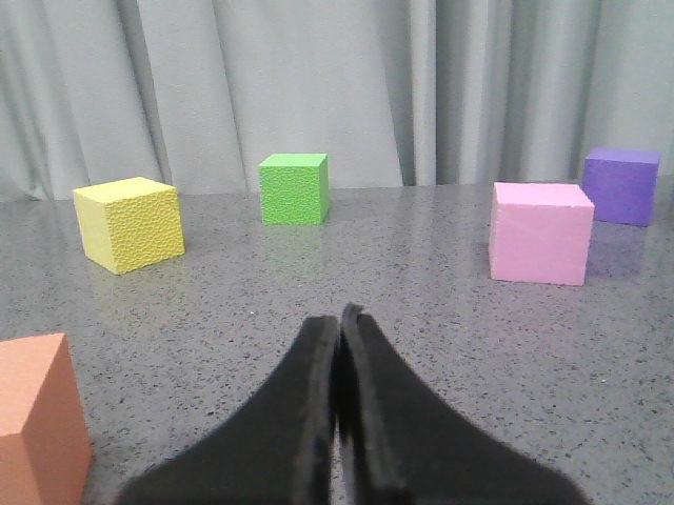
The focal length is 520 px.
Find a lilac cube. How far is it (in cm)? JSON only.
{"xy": [618, 179], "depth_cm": 48.1}
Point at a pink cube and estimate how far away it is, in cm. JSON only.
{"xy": [541, 221], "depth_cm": 35.9}
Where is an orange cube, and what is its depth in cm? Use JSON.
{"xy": [45, 447], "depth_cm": 17.2}
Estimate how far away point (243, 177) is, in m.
0.637
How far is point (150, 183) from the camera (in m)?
0.442
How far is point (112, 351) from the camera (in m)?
0.304
